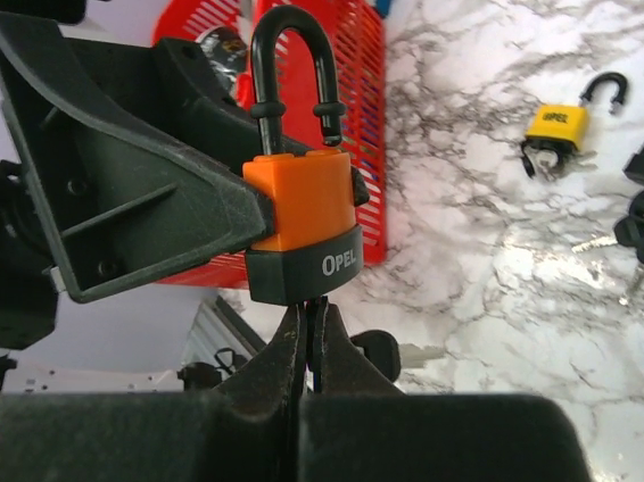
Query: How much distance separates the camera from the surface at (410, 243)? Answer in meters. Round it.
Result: 0.54 meters
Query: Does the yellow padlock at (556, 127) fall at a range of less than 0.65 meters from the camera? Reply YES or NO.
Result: YES
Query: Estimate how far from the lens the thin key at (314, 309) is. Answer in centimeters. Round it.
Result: 13 centimeters
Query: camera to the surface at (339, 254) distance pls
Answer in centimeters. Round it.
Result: 14 centimeters
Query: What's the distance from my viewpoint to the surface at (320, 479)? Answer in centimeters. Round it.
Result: 3 centimeters
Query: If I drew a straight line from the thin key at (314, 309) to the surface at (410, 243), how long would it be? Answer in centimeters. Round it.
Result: 42 centimeters
